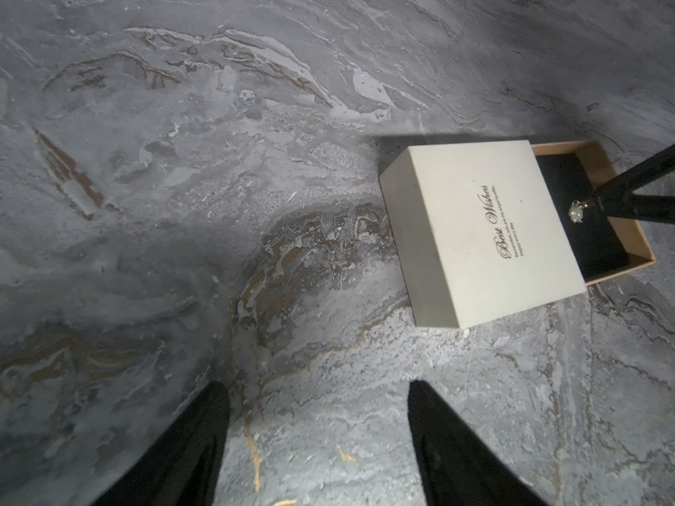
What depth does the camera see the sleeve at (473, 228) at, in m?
0.156 meters.
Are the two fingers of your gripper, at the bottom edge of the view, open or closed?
open
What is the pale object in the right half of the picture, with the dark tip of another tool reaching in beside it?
a small, partly open gift box
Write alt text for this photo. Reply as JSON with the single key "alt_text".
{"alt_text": "A partly open white box printed with 'Best Wishes' on a grey marbled surface, with a dark gripper tip at a small shiny item on its black lining and two dark gripper fingers at the bottom edge."}
